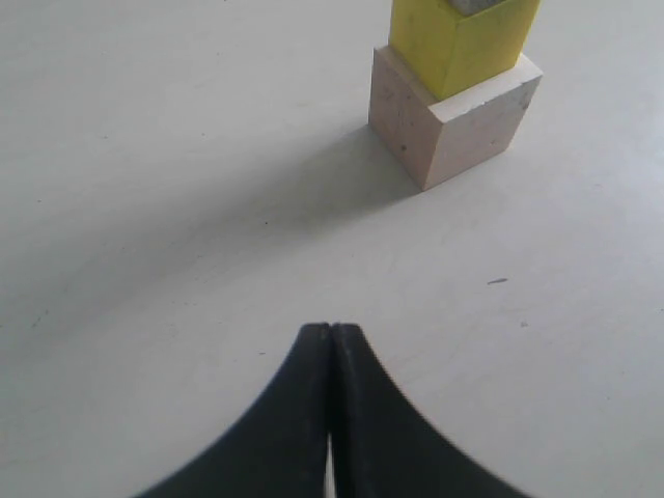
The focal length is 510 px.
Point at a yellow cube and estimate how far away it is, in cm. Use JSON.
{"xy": [454, 51], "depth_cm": 29.0}
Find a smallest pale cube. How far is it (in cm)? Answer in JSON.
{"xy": [441, 139], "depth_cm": 32.9}
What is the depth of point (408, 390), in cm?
31.1
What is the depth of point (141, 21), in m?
0.473
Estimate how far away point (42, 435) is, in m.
0.302
